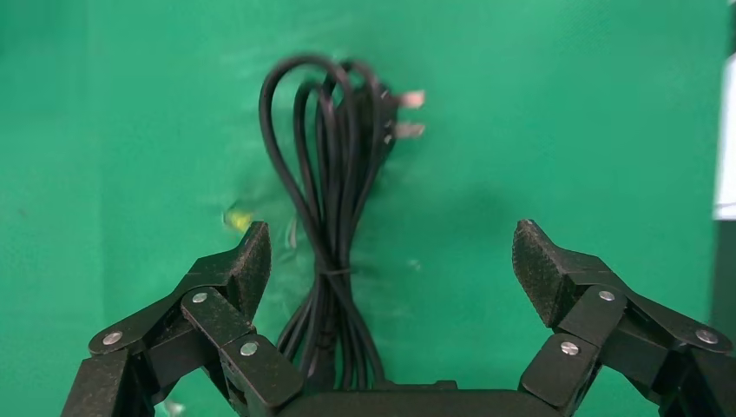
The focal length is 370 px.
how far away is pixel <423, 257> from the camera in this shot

7.8 inches

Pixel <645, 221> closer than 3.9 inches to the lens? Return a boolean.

false

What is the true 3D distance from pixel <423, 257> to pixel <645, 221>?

4.1 inches

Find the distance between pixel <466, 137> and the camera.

7.3 inches

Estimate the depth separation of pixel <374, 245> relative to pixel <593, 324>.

4.4 inches

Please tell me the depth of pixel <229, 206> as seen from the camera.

8.5 inches

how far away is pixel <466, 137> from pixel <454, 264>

2.6 inches

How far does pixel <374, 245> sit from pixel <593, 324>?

4.8 inches

